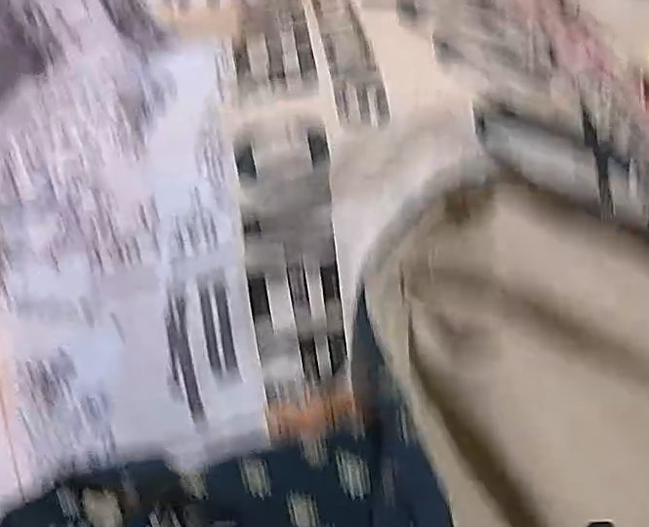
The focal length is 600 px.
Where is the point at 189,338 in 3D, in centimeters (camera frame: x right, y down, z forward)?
(-5.8, 3.0, 25.2)

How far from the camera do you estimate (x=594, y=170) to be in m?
0.281

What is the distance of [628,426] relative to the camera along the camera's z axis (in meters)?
0.166

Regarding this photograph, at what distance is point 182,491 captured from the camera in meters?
0.214

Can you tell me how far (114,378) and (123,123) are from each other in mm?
124

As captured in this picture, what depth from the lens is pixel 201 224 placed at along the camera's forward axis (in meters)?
0.261

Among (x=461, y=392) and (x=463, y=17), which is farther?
(x=463, y=17)

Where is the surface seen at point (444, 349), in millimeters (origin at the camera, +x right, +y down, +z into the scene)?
(40, 29, 199)

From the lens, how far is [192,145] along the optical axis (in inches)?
10.65

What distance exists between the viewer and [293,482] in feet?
0.670

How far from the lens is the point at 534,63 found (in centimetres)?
30.4

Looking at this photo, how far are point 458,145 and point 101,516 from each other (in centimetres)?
22.1

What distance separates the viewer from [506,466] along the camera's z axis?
0.168m

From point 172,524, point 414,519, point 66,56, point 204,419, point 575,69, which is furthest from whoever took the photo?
point 66,56

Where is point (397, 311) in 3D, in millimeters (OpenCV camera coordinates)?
(28, 18, 227)

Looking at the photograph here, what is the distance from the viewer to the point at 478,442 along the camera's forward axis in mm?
177

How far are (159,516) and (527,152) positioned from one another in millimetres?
229

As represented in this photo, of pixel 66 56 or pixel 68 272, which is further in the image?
pixel 66 56

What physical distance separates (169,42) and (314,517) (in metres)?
0.335

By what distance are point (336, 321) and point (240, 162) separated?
83 millimetres

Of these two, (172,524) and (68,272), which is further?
(68,272)

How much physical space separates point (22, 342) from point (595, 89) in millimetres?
321

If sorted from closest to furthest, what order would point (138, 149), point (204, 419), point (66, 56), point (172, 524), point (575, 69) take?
point (172, 524), point (204, 419), point (138, 149), point (575, 69), point (66, 56)
